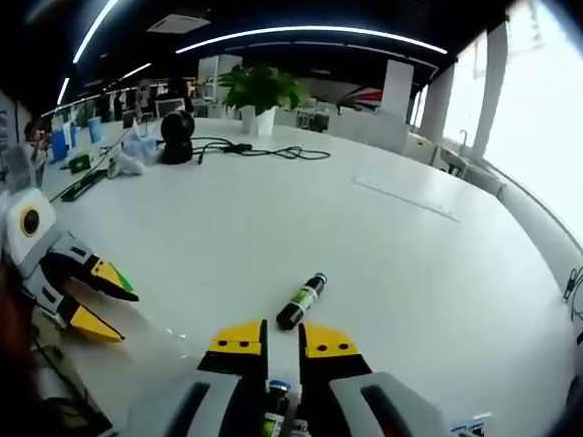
Operator: Has the bottle @ <301, 301> got more than 30 centimetres of space between it and the camera? (yes/no)
Robot: No.
Operator: Find a potted plant and give the pixel.
Robot: <260, 89>
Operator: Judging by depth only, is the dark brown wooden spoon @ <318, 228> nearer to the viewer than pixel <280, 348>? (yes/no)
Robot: Can't see any dark brown wooden spoon.
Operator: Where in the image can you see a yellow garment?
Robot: Not in frame.
